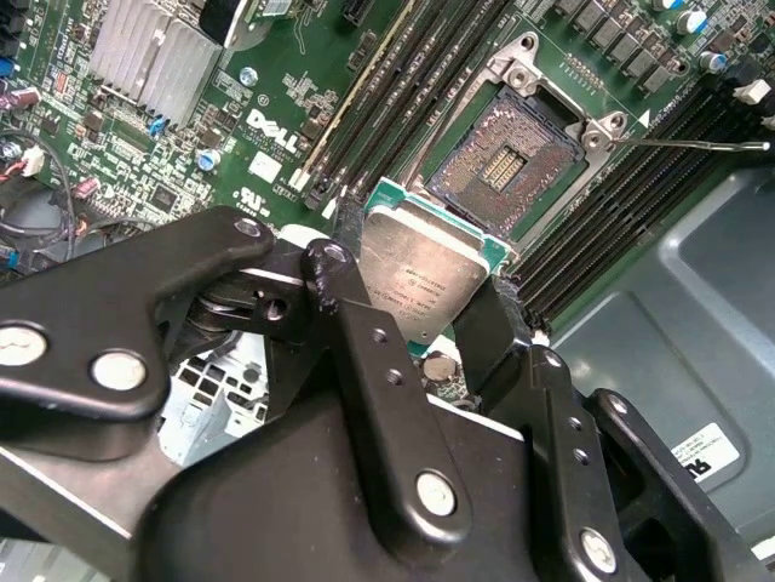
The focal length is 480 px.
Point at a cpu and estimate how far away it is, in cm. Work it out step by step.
Location: (418, 279)
Opposite edges: (365, 210), (466, 301)
Size in the image = sqrt((466 - 365)^2 + (301 - 210)^2) = 136 px
Physical size ≈ 4.3 cm
Depth = focal length * physical size / size in the image = 480 * 4.3 / 136 = 15.2 cm
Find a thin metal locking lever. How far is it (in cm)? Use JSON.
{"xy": [690, 144], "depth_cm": 19.7}
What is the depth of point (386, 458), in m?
0.07
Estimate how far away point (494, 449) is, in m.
0.09
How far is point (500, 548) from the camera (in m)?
0.07
